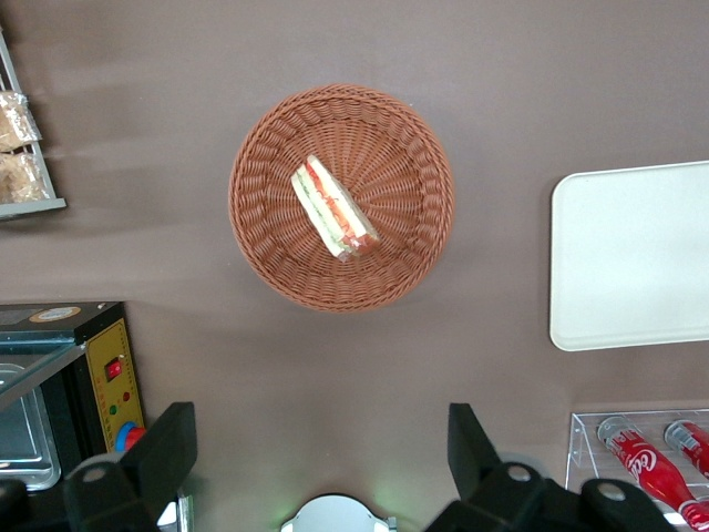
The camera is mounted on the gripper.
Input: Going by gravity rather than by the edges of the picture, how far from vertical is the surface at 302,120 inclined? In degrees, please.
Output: 34
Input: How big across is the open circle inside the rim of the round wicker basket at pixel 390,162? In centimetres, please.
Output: 27
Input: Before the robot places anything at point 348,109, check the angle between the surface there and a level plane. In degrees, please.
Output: 61
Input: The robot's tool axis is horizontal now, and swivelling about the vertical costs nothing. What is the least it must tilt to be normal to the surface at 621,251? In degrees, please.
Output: 90
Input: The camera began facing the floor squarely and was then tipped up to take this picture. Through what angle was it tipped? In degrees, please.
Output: 14
